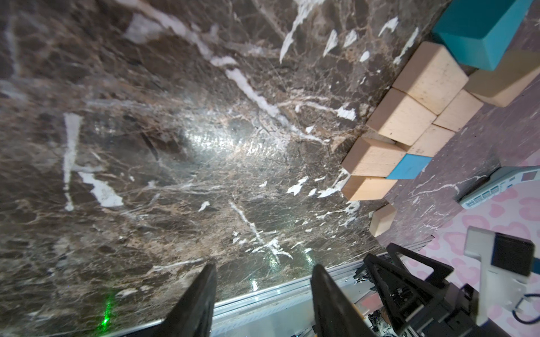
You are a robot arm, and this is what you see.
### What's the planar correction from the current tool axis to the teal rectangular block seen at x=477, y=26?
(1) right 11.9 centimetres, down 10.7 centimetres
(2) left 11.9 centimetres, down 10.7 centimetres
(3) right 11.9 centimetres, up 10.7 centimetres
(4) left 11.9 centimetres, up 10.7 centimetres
3

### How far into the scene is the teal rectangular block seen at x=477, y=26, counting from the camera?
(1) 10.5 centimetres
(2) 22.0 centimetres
1

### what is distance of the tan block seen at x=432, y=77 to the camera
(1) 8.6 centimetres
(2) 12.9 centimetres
2

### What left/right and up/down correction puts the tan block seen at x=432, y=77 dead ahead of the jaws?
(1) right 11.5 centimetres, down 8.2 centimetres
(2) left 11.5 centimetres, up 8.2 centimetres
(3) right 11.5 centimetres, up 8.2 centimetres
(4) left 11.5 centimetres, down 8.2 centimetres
3

